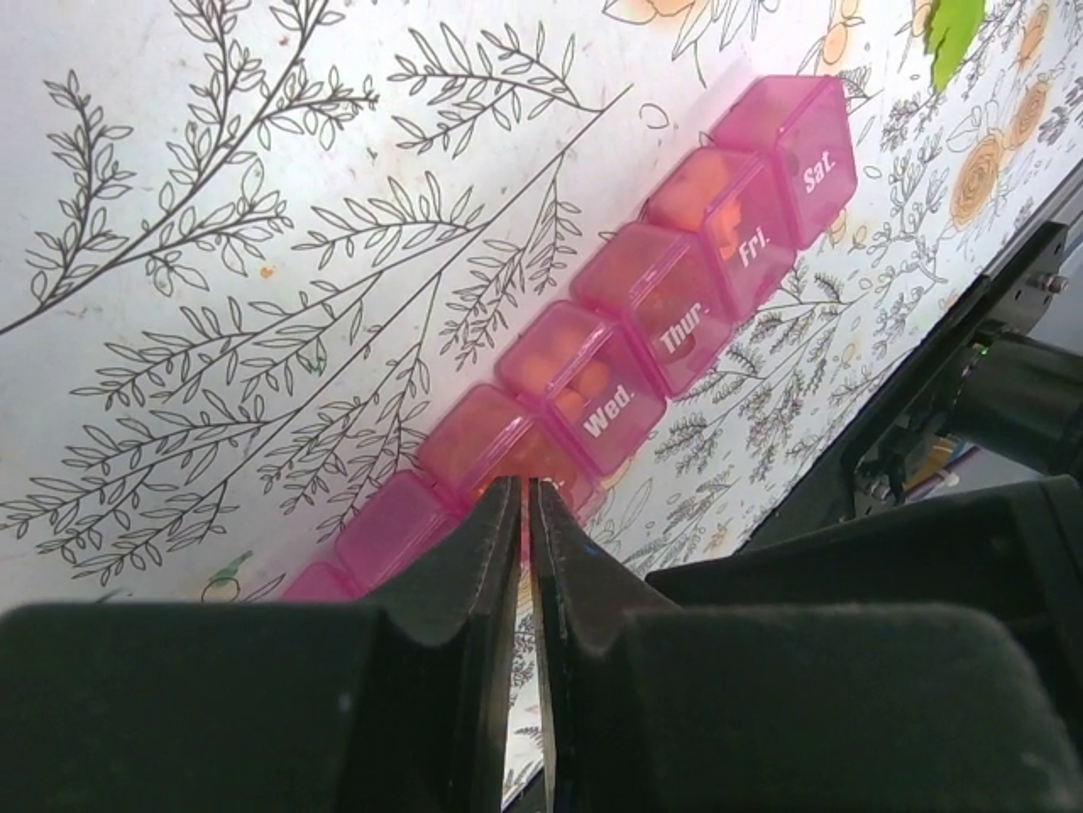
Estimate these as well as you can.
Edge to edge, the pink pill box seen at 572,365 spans 2.6 centimeters.
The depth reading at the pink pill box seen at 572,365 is 15.1 centimeters.
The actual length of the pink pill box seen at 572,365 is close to 4.0 centimeters.
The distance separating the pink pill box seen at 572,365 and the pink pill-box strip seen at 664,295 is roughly 2.8 centimeters.
